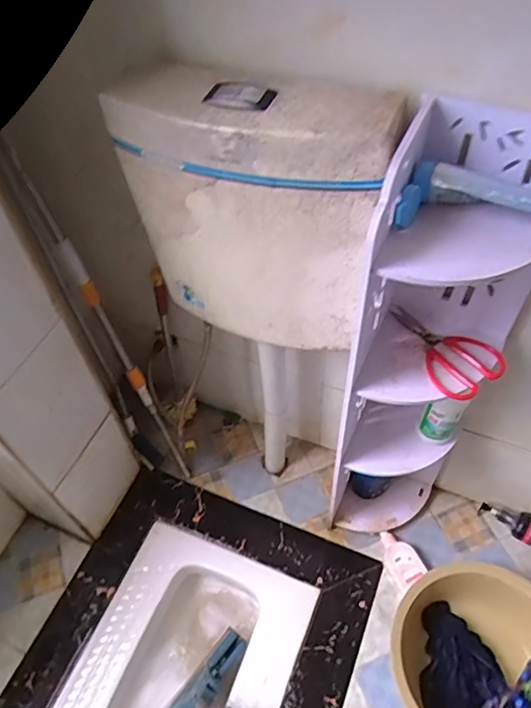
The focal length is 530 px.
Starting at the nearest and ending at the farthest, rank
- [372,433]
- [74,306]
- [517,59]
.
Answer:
[517,59] → [372,433] → [74,306]

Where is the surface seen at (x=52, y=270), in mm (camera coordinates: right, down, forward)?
(-411, -161, 1033)

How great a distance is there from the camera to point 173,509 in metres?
1.288

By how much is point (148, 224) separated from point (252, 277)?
0.184 metres

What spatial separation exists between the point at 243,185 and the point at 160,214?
0.179 metres

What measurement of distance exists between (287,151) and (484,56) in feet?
0.771

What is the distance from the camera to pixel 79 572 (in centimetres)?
121.5

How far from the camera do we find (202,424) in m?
1.420

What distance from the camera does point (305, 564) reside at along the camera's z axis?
1.184 m

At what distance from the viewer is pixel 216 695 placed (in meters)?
1.027

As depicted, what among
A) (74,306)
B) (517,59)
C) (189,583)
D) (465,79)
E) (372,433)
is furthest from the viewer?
(189,583)

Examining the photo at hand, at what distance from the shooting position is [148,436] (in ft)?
4.384

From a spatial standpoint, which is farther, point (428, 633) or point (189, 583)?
point (189, 583)

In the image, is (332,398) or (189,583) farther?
(189,583)

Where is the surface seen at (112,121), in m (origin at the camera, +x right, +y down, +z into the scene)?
(-0.192, -0.291, 0.668)

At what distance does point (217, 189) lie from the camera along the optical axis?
65.7cm

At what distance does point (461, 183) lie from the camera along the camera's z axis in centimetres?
59.5

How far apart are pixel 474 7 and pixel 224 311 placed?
0.517 meters

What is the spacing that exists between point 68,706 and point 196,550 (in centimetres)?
37.9

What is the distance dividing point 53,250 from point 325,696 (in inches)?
39.58

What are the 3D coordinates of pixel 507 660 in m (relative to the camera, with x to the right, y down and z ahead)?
(0.464, 0.586, 1.022)

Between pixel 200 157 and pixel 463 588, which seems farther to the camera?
pixel 463 588

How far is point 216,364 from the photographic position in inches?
50.40
